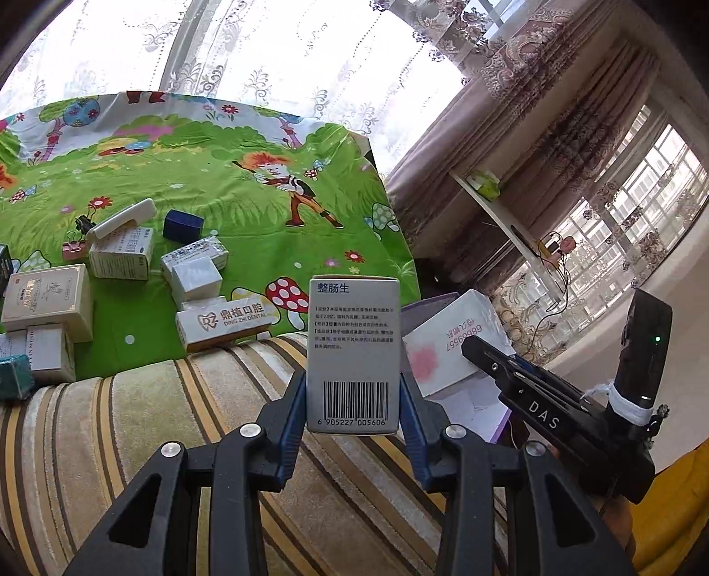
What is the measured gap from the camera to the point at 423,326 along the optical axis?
0.804 feet

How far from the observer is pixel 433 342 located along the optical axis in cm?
22.6

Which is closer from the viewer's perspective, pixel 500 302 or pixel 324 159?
pixel 324 159

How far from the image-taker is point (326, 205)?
1.677 feet

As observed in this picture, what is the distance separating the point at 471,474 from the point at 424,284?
174.5cm

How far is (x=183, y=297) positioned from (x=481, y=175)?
1.146 metres

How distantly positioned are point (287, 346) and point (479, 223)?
167.1 centimetres

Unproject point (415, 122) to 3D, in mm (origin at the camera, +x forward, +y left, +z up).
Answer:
(971, -248, 683)

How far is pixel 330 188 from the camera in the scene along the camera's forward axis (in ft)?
1.761

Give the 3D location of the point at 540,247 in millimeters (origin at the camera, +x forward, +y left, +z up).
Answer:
(1228, -989, 232)

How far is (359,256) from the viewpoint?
445mm

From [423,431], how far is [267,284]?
0.904 ft

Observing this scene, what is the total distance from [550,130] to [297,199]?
61.79 inches

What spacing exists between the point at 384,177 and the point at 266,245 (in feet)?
3.125

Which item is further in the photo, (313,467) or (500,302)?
(500,302)

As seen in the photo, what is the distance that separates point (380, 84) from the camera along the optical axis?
763 millimetres

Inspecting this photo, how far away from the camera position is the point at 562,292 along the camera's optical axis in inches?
35.29

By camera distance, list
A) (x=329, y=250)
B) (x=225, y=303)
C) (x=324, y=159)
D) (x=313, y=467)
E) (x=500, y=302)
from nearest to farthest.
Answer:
(x=313, y=467) < (x=225, y=303) < (x=329, y=250) < (x=324, y=159) < (x=500, y=302)

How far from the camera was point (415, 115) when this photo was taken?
94.7 cm

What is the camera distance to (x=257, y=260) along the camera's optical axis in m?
0.333

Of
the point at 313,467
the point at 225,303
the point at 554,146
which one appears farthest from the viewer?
the point at 554,146

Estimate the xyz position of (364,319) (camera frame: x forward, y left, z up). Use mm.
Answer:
(115, -4, -13)

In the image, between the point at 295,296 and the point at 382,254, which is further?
the point at 382,254
